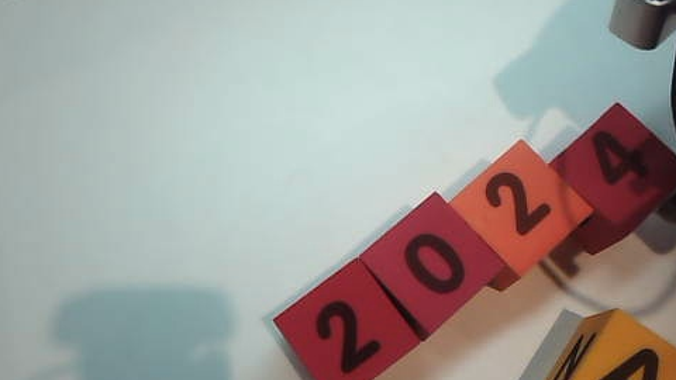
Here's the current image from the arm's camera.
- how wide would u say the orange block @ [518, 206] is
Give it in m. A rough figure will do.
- About 0.05 meters
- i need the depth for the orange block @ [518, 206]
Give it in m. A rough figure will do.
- About 0.31 meters
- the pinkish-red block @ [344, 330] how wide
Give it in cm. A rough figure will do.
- About 5 centimeters
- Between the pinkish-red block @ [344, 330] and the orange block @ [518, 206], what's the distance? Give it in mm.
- About 103 millimeters
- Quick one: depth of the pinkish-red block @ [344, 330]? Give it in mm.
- About 299 millimeters
